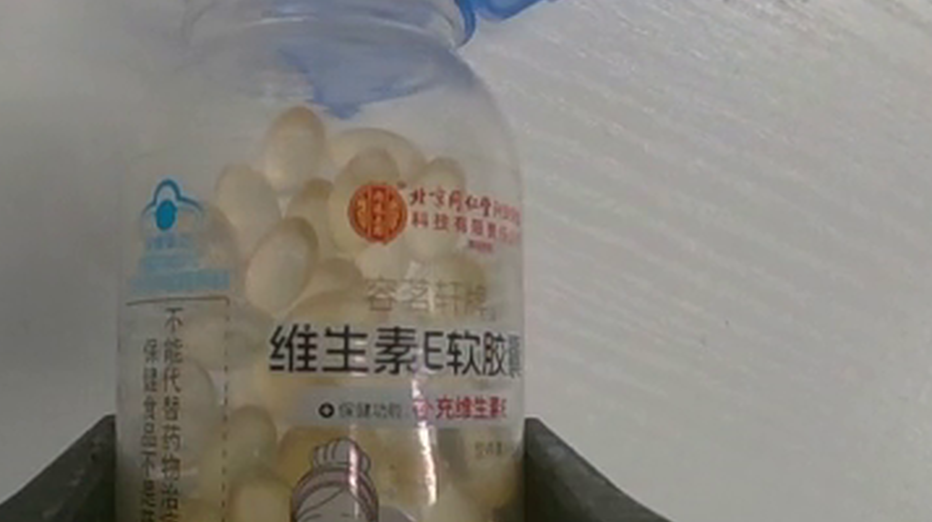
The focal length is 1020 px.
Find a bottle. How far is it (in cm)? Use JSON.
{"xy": [325, 337], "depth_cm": 10.7}
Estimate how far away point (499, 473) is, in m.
0.12
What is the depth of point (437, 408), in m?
0.11
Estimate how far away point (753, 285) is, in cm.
18.7
